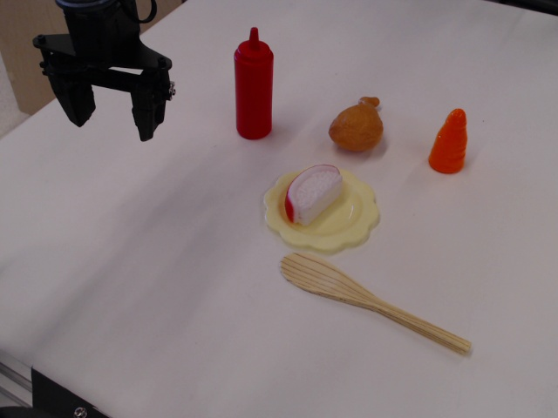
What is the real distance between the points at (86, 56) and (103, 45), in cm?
1.9
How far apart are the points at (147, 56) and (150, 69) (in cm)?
1.4
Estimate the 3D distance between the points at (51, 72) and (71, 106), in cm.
3.0
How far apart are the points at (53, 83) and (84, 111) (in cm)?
3.6
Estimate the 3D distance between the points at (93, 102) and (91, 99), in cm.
0.4
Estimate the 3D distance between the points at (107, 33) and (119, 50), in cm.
2.1
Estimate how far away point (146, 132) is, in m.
0.399
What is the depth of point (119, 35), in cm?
35.8
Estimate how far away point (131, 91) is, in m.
0.382
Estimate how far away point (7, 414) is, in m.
0.255
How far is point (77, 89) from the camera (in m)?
0.401
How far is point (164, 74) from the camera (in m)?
0.365
